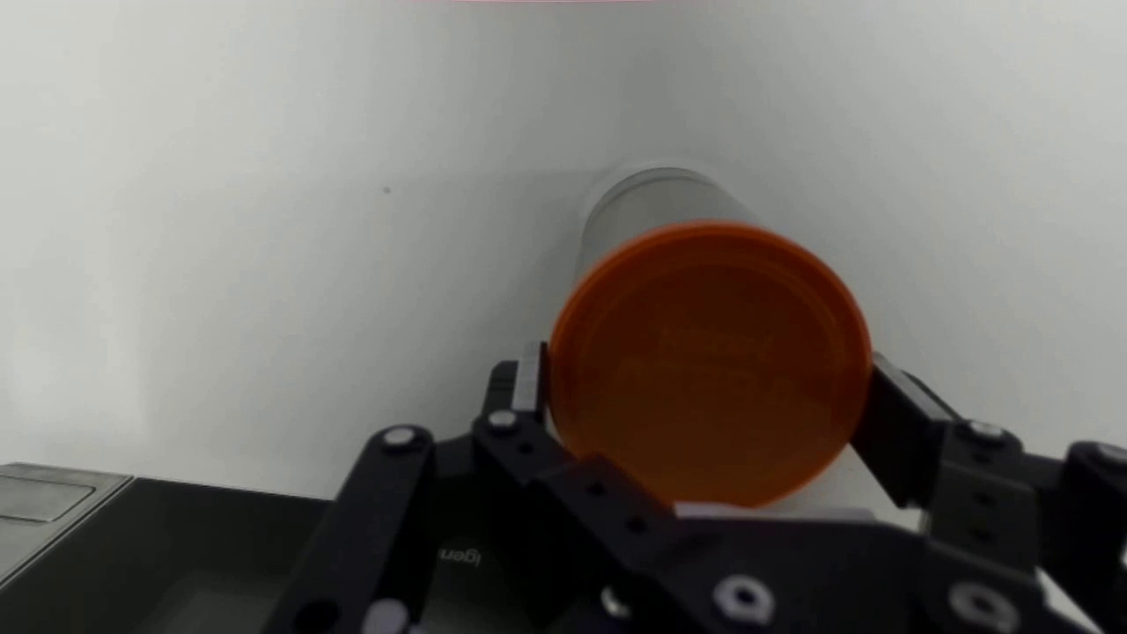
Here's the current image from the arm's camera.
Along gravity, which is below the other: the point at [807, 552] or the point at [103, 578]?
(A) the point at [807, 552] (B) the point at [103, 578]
(B) the point at [103, 578]
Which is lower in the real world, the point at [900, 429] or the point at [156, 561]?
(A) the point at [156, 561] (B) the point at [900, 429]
(A) the point at [156, 561]
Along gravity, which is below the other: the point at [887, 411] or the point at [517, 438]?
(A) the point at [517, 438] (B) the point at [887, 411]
(B) the point at [887, 411]
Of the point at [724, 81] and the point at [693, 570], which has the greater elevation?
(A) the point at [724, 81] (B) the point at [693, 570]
(B) the point at [693, 570]
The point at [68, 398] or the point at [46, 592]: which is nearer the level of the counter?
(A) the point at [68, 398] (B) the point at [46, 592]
(A) the point at [68, 398]
